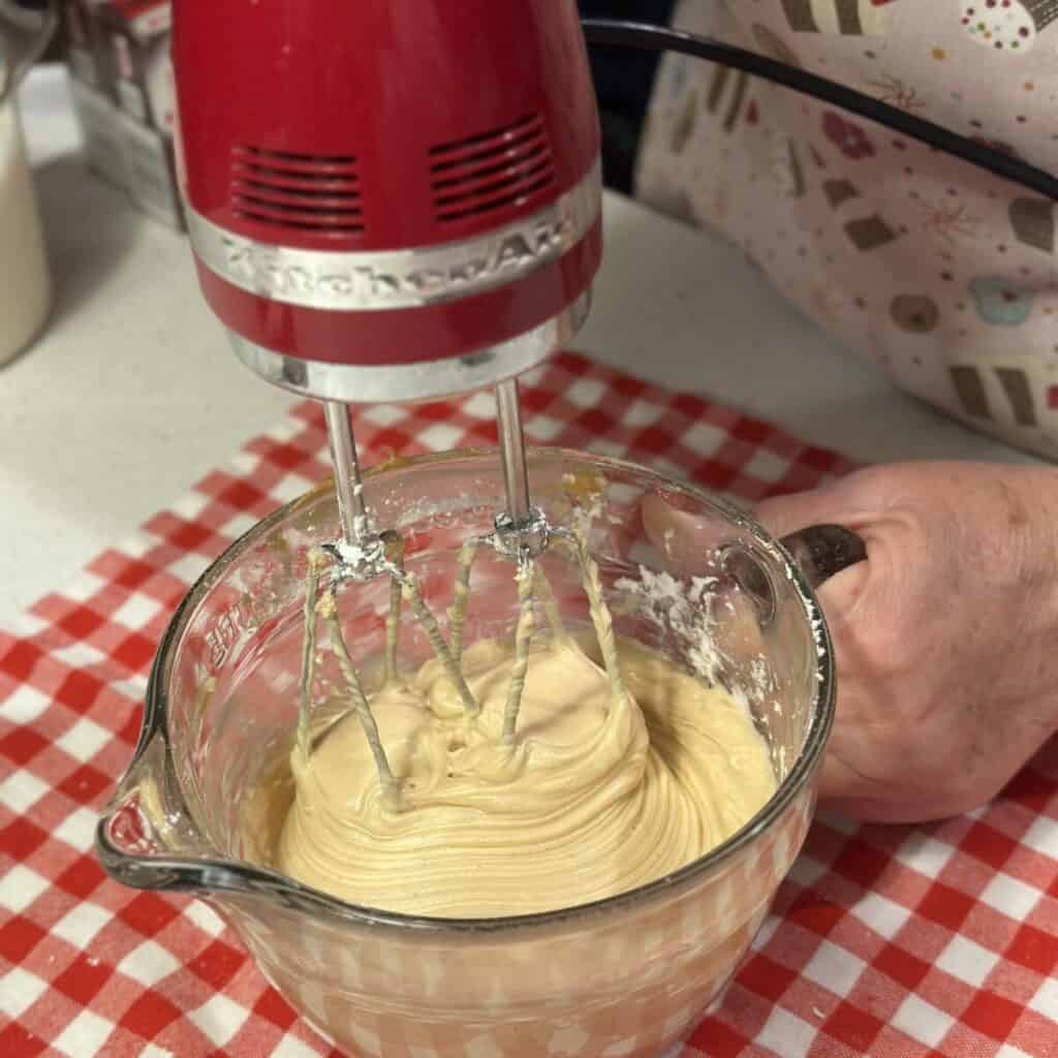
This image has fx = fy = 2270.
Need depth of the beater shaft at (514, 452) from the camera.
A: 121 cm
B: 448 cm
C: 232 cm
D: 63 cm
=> D
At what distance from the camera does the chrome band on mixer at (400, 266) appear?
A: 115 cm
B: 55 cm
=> B
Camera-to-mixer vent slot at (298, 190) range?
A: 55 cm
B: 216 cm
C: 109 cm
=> A
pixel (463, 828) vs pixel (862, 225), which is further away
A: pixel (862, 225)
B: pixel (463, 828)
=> A
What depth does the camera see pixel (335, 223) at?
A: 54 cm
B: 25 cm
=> A
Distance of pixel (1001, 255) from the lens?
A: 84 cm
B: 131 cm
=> A
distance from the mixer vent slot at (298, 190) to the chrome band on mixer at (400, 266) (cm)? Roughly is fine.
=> 3 cm
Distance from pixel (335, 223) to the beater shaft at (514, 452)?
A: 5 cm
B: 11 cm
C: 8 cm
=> B
